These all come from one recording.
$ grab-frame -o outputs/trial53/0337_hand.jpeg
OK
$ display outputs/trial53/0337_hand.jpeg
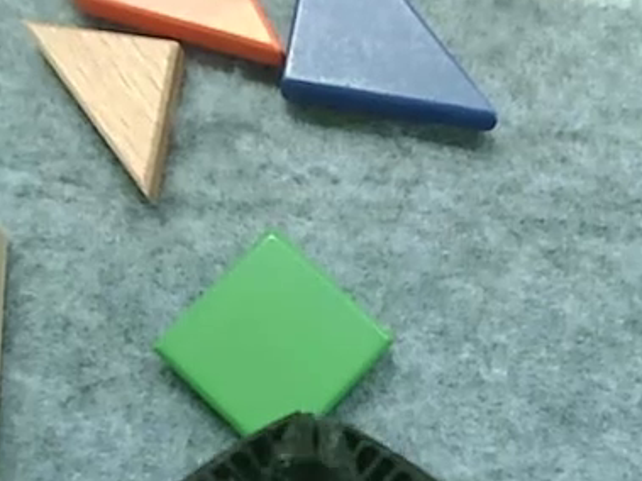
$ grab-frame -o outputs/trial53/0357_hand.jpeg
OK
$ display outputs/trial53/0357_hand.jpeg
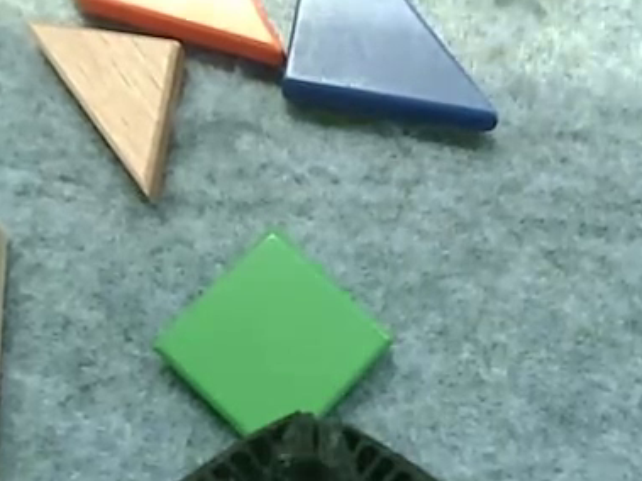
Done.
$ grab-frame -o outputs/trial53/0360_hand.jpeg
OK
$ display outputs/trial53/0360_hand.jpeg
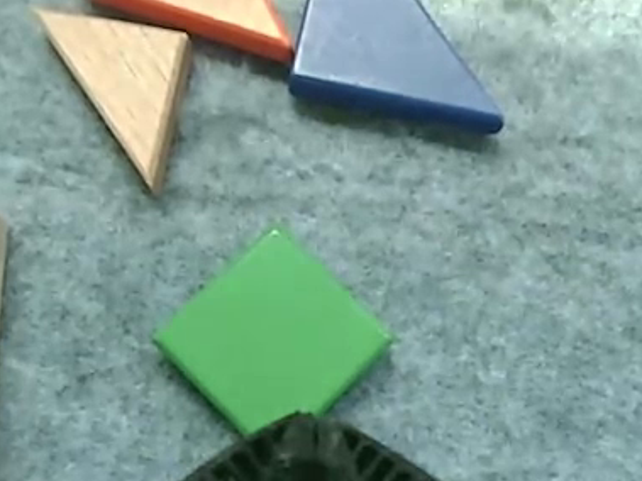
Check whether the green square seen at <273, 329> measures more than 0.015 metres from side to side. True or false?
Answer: True
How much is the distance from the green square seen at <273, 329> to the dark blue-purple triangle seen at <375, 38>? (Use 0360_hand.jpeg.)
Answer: 0.068 metres
